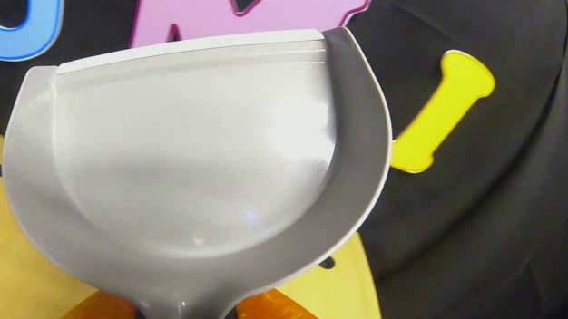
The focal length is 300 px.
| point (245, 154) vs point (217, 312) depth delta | 6 centimetres |
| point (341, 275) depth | 56 centimetres |
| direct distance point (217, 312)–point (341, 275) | 53 centimetres |
